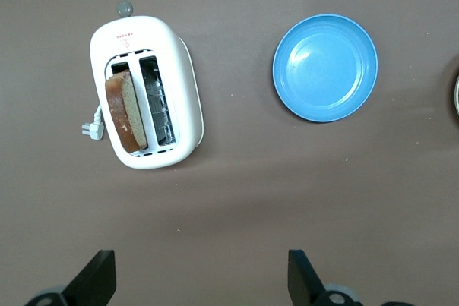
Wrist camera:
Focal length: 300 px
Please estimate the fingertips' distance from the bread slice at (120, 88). About 26.4 centimeters straight-line.
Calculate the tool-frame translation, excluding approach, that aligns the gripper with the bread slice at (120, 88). Move 11.5 centimeters to the left and 11.4 centimeters up.
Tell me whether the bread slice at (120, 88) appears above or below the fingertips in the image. In the image, the bread slice at (120, 88) is above the fingertips.
